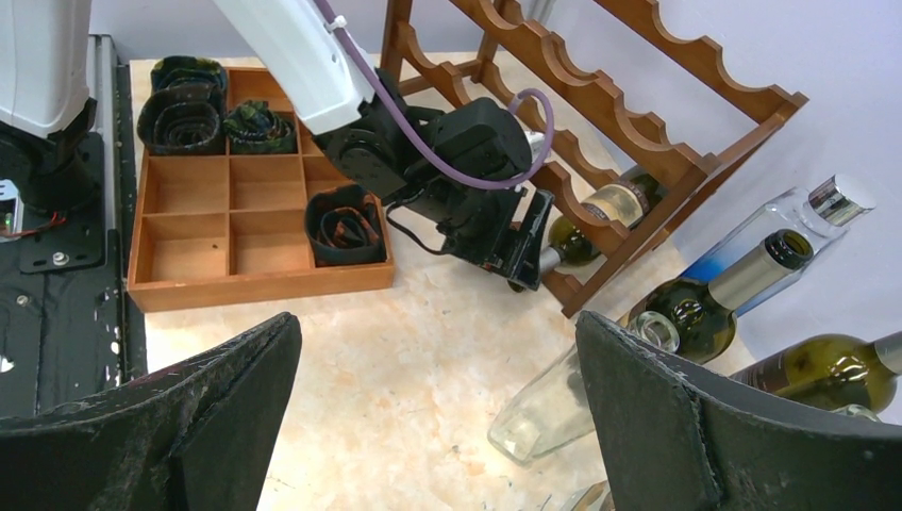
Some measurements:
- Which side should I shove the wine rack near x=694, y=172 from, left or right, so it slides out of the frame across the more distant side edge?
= right
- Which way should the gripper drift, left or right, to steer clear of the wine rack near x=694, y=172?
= left
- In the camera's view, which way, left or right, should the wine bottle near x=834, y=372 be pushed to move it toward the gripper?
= left
